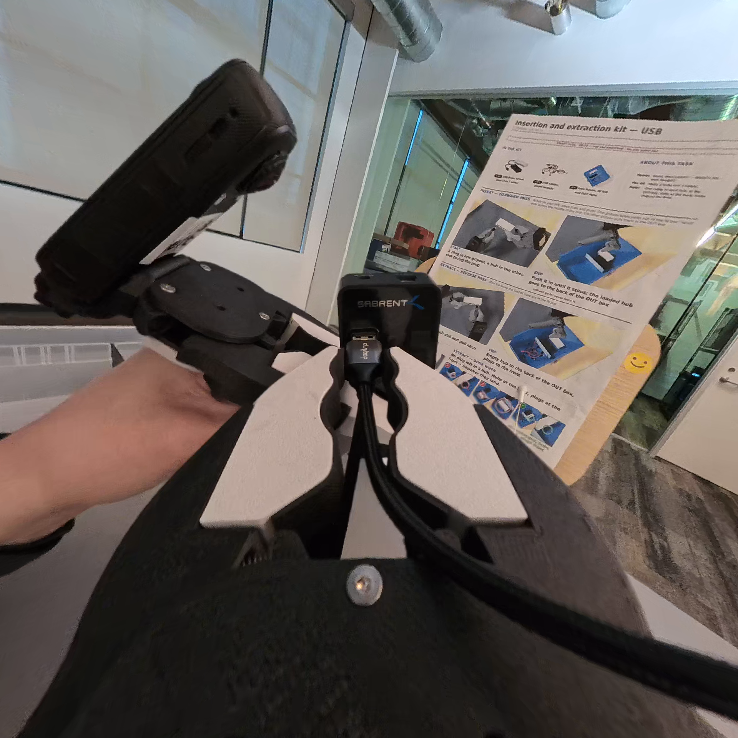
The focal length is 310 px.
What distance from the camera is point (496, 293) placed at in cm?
44.2

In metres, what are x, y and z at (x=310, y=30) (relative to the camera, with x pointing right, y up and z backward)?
(-0.491, 2.854, -2.608)

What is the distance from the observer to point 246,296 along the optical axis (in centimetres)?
16.1

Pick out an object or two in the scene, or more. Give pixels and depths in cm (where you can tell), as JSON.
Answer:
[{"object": "grey USB plug", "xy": [363, 353], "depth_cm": 13.3}, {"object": "braided black cable", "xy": [430, 543]}, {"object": "hub", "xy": [389, 315], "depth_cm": 14.5}]

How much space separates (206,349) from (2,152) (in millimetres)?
2840

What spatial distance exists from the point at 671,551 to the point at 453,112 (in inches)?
186.36

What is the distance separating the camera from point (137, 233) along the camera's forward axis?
0.113 meters

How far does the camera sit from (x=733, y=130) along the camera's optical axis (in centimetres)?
33.2

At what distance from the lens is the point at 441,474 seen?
73 mm

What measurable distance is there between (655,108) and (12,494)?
14.561 ft

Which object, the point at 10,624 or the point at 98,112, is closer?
the point at 10,624

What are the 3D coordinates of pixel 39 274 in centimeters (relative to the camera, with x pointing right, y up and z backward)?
(-13.4, 3.8, -12.6)

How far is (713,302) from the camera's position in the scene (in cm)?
400.8

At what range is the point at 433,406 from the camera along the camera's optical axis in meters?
0.093

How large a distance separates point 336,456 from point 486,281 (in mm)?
441

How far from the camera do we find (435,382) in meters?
0.104

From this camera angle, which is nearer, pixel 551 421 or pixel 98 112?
pixel 551 421

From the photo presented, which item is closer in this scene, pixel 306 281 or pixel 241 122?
pixel 241 122
